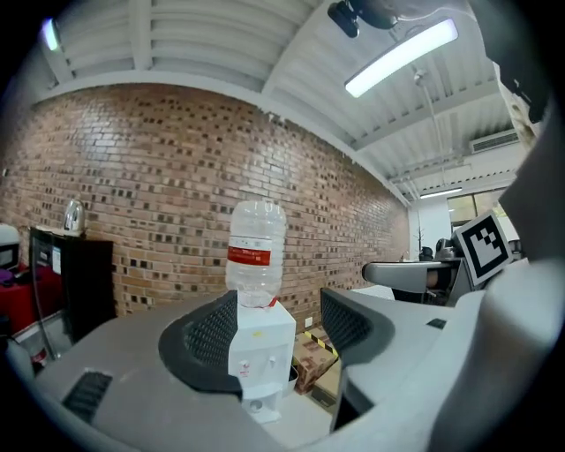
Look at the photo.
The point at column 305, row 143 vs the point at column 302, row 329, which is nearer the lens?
the point at column 302, row 329
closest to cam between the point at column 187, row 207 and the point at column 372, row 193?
the point at column 187, row 207
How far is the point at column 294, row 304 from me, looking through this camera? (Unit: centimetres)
107.0 centimeters
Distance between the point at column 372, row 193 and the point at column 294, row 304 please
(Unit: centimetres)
212.2 centimeters
